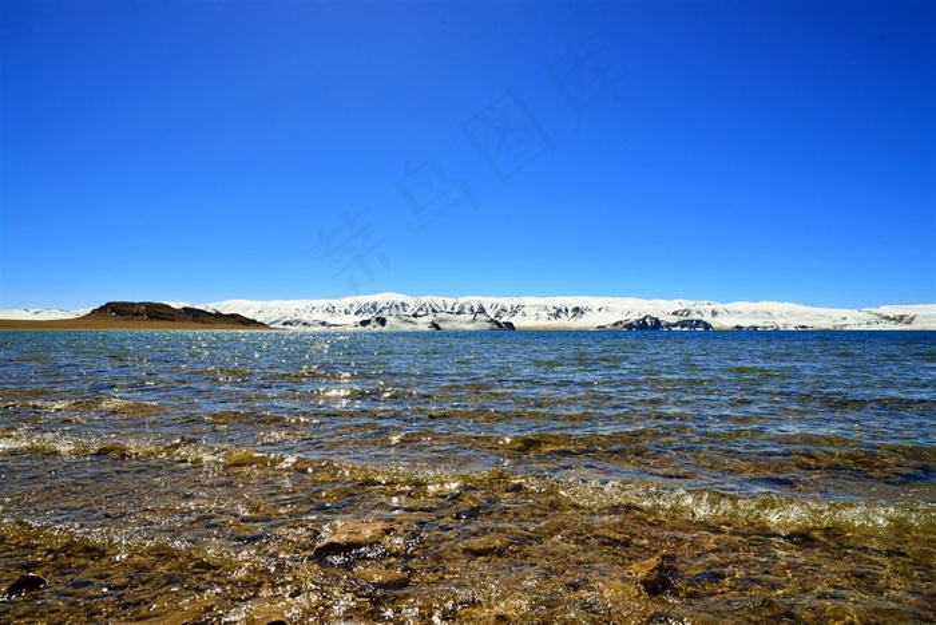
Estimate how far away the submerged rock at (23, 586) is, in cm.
442.2
